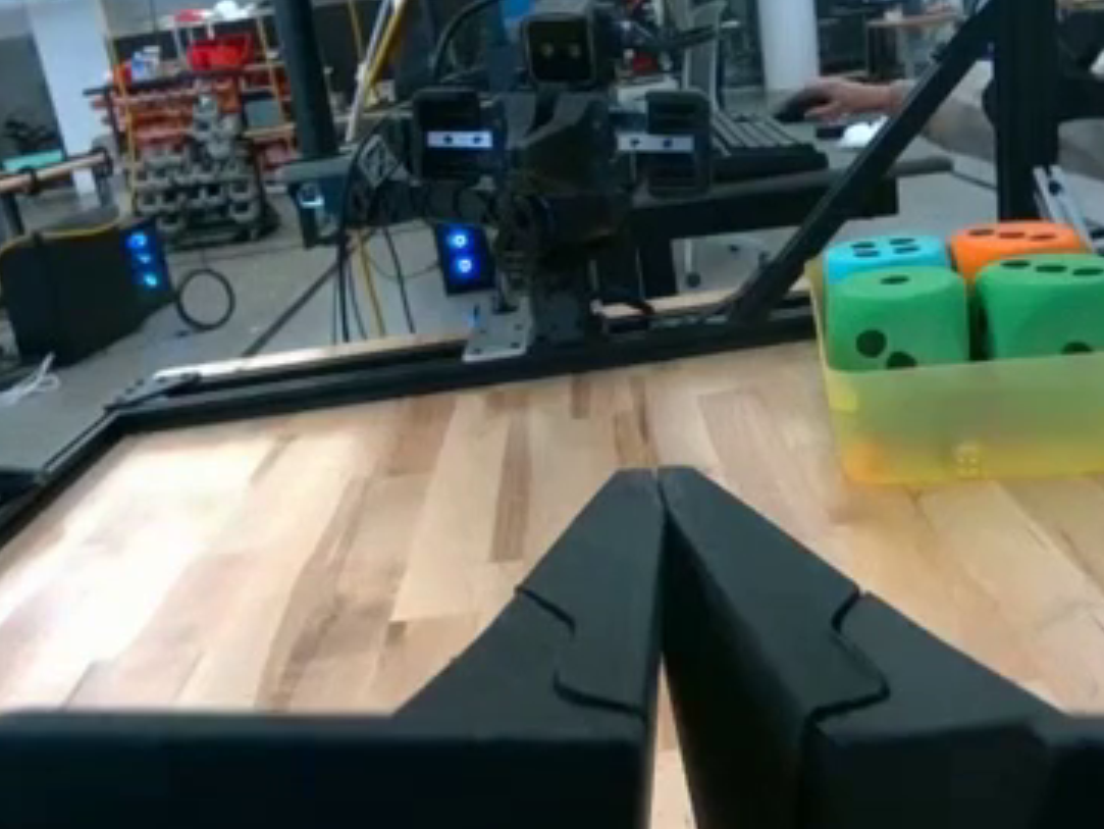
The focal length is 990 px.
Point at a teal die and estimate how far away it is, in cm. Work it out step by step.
Location: (897, 307)
Endpoints: (828, 323), (968, 313)
Apparent span = √((968 − 828)² + (323 − 313)²) = 140 px
Real span ≈ 7.9 cm
Depth = focal length × real span / apparent span = 990 × 7.9 / 140 = 55.9 cm
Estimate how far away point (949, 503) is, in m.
0.498
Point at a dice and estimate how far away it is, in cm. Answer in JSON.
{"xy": [1010, 240], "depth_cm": 64.1}
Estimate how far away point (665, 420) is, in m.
0.656
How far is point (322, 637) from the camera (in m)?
0.465
